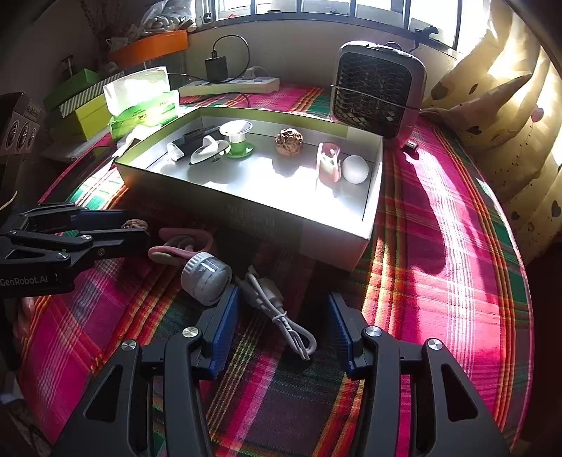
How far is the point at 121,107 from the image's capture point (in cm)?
26.0

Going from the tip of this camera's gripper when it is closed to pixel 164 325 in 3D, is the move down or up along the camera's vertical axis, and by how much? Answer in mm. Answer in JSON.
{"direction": "down", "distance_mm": 19}

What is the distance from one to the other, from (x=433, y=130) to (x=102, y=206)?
0.573 metres

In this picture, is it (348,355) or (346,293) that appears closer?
(348,355)

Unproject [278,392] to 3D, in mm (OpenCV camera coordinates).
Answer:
(0, 82, 91)

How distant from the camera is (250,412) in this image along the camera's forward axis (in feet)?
0.275

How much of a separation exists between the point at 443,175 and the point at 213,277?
0.288 meters

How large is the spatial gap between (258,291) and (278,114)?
7.76 inches

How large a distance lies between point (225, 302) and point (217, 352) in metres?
0.028

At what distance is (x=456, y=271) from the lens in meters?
0.130

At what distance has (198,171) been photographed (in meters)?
0.201

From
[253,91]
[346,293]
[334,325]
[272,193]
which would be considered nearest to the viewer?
[334,325]

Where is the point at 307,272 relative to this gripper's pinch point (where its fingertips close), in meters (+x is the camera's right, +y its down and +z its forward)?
(0.017, -0.013, 0.007)

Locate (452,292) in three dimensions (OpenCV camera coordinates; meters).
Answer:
(0.131, 0.043, 0.120)

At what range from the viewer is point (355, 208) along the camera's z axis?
0.167 metres

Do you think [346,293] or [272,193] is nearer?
[346,293]

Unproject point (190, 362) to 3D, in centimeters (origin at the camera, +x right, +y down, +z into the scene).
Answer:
(-3.1, 4.4, 6.1)

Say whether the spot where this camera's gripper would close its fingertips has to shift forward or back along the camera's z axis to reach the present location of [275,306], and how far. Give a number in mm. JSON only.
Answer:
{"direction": "back", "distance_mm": 19}

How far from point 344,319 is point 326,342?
3.3cm

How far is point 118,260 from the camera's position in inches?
5.49

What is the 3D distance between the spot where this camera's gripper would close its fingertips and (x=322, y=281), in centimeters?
2.7

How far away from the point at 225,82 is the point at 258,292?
48.3 cm

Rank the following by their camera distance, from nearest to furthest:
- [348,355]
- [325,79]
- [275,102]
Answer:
1. [348,355]
2. [275,102]
3. [325,79]

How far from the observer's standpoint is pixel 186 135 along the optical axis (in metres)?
0.211

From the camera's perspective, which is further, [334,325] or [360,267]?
[360,267]

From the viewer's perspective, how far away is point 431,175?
8.29 inches

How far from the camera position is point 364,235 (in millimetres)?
107
